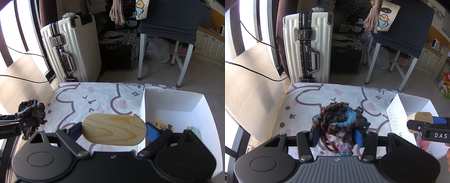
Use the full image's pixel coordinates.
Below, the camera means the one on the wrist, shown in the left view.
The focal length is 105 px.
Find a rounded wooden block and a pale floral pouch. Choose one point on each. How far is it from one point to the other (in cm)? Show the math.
Rounded wooden block: pixel (113, 130), depth ≈ 11.9 cm
Pale floral pouch: pixel (195, 129), depth ≈ 29.8 cm
Offset across the image ≈ 31.7 cm
Depth offset = 29.8 − 11.9 = 17.9 cm
Total distance = √(offset across the image² + depth offset²) = √(31.7² + 17.9²) = 36.4 cm
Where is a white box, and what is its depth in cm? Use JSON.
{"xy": [200, 104], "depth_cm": 32.6}
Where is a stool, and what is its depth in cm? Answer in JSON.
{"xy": [168, 21], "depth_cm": 41.1}
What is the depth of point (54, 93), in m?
0.535
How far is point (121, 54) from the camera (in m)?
0.801
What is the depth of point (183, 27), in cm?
40.5
